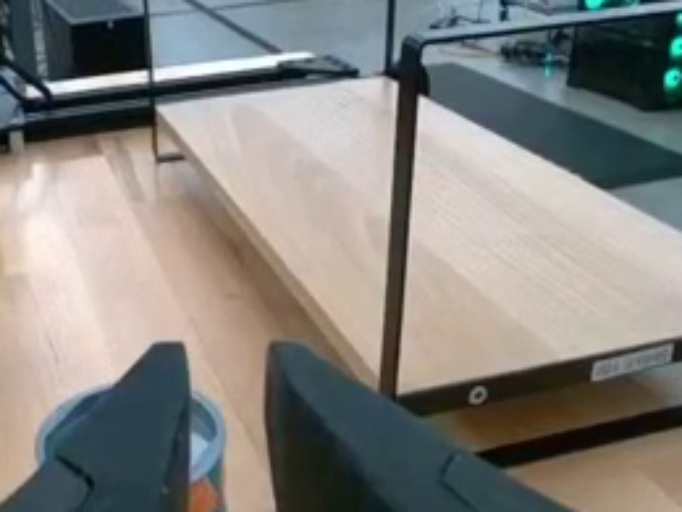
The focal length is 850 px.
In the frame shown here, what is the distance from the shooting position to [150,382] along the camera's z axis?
8.7 centimetres

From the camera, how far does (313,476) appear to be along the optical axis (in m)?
0.086

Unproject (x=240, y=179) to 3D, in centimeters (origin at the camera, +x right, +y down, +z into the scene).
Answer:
(-6.3, -4.7, 52.2)

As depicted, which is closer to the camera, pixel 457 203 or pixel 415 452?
pixel 415 452

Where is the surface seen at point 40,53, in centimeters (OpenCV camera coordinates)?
(-82.3, -55.9, 223.4)

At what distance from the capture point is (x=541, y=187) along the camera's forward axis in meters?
0.517

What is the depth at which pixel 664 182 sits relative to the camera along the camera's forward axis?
2636 millimetres

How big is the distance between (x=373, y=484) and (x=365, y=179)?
458 mm

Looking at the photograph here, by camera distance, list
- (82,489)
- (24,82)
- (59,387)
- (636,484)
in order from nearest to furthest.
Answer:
(82,489)
(636,484)
(59,387)
(24,82)

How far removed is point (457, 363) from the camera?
35.2 cm

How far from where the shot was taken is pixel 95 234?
54.7cm

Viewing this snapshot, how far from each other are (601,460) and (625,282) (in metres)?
0.085

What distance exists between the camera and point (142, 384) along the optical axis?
86 mm

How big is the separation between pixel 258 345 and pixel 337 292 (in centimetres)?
6.4

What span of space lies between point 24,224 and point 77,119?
0.191 m

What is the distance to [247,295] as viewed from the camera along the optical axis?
48.7 centimetres

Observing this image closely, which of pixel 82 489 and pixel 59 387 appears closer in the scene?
pixel 82 489

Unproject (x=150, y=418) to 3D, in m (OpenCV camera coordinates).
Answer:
(-0.018, 0.015, 0.078)

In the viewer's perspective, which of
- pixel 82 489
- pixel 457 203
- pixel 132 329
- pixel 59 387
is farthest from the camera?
pixel 457 203

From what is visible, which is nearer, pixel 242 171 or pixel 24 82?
pixel 242 171

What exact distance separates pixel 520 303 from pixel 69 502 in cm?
34.9

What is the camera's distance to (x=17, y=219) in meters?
0.569

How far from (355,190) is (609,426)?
0.619 ft
